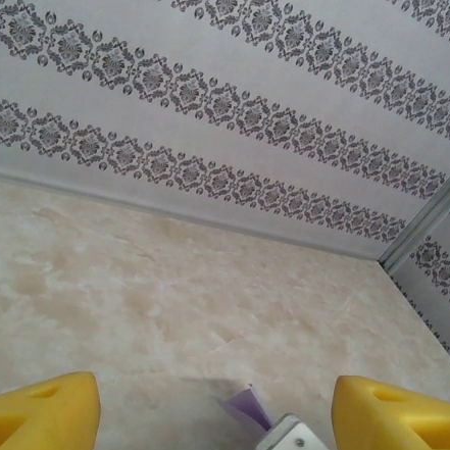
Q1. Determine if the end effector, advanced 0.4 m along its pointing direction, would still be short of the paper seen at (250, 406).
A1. no

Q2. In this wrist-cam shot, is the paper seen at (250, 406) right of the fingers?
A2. yes

